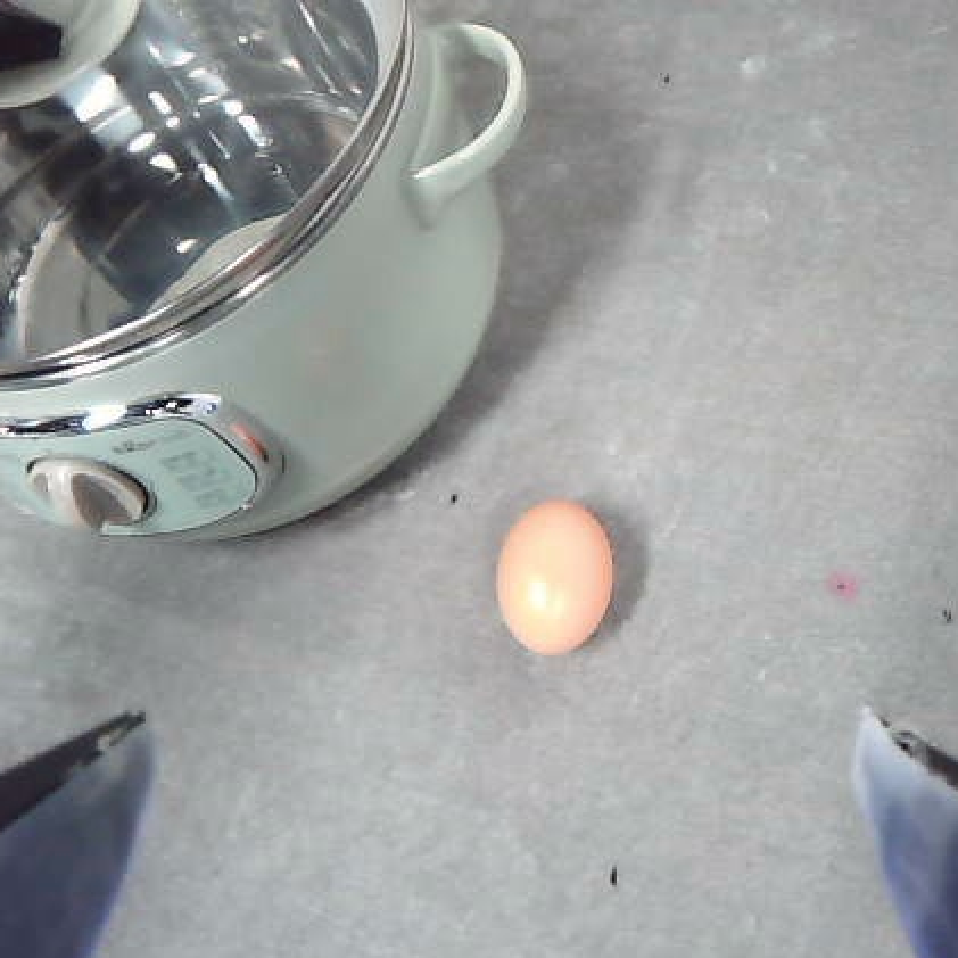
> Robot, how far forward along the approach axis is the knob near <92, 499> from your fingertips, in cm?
That'd be 22.8 cm.
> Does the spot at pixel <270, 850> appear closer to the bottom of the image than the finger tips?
Yes.
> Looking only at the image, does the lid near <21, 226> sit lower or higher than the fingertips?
In the image, the lid near <21, 226> appears higher than the fingertips.
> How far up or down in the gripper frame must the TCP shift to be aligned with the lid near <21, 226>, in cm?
The TCP, moving up or down in the tool frame to center on the lid near <21, 226>, needs to go 3.8 cm up.
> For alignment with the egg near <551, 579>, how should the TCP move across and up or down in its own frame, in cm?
To line the gripper up with the egg near <551, 579> in its own frame, it should move 0.9 cm to the right and 7.1 cm down.
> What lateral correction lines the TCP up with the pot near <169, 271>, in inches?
6.6 in to the left, roughly.
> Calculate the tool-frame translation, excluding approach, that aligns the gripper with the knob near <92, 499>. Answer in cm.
It's 15.2 cm to the left and 4.4 cm down in the gripper's frame.
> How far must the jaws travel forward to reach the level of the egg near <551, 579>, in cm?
Approximately 21.8 cm.
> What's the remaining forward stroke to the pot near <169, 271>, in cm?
Still 38.3 cm.
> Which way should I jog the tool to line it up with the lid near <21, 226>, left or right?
Going by the photo, left.
